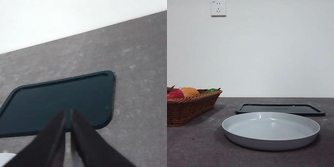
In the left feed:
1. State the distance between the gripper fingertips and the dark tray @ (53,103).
14.1 inches
